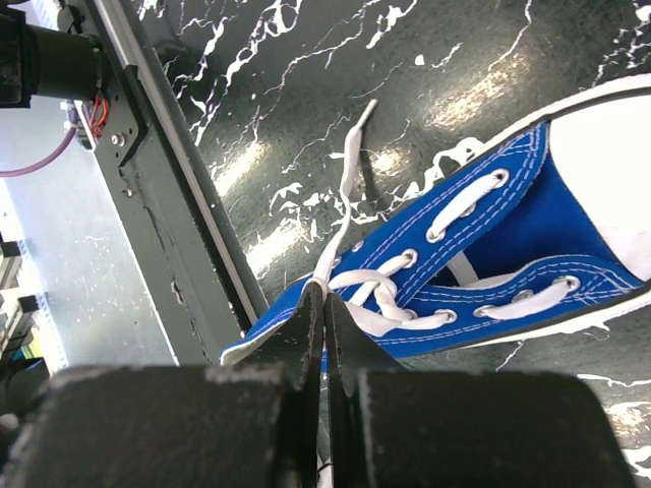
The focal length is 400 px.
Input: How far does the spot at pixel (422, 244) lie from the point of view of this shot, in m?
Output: 0.174m
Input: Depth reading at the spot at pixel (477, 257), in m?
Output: 0.172m
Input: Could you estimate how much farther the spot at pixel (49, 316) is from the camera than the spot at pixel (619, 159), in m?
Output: 0.525m
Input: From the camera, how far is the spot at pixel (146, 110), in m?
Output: 0.382m
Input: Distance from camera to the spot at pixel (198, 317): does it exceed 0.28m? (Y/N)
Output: Y
